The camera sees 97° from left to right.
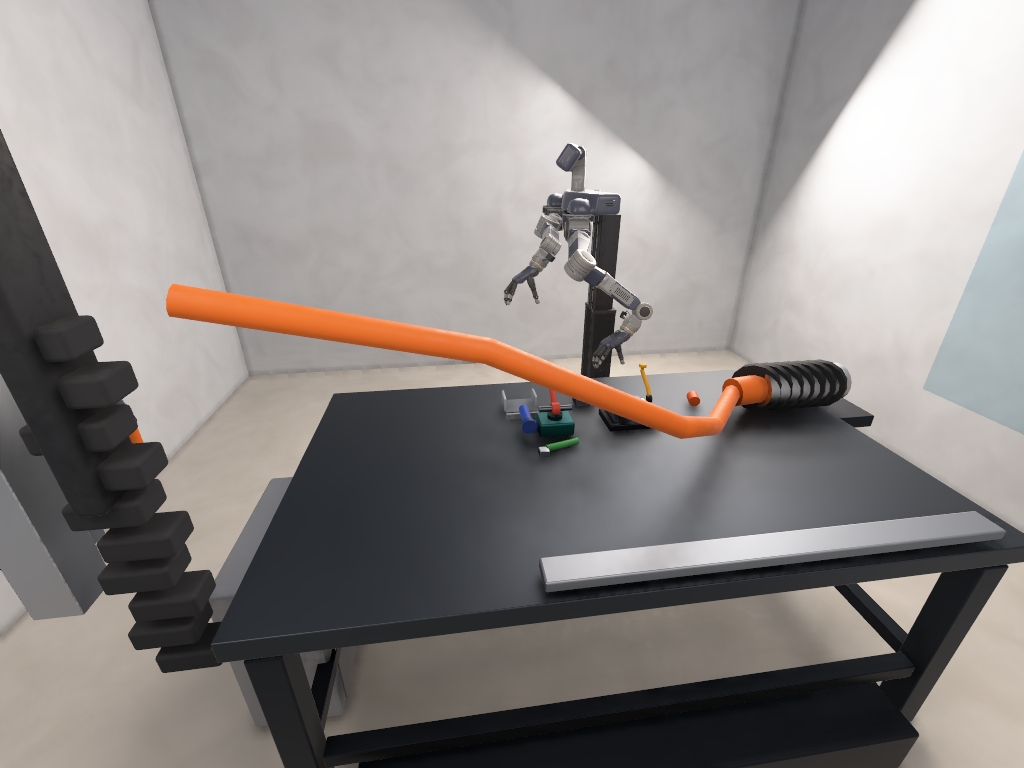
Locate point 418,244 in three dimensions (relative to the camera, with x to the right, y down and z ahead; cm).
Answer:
(-78.0, -116.4, 379.5)

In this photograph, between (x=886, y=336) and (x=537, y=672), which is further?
(x=886, y=336)

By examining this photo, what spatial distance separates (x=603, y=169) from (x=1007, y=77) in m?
2.275

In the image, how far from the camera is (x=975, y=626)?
181.8 cm

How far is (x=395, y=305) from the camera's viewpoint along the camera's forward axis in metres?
3.982

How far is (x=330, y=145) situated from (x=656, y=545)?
360.7cm

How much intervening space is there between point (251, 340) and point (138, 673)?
111.91 inches

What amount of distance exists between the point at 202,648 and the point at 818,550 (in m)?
1.507

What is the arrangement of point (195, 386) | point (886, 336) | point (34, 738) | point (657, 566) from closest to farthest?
1. point (657, 566)
2. point (34, 738)
3. point (886, 336)
4. point (195, 386)

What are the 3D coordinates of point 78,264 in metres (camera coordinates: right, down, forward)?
(-2.161, -0.596, 2.267)

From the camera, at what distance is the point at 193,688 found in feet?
5.267

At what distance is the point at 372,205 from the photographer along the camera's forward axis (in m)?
3.624

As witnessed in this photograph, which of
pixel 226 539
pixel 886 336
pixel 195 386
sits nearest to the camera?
pixel 226 539

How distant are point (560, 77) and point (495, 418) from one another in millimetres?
2988

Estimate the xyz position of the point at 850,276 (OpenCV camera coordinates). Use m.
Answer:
(2.361, -0.750, 3.172)

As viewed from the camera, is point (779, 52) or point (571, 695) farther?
point (779, 52)

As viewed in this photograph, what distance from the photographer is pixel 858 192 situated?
3.072 m

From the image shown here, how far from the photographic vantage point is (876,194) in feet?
9.661

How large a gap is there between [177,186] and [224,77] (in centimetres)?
82.6

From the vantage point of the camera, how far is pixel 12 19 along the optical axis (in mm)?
1991

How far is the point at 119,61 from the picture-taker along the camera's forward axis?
2.647 metres

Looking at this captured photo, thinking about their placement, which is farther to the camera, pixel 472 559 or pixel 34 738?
pixel 34 738

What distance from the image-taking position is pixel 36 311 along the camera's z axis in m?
0.751
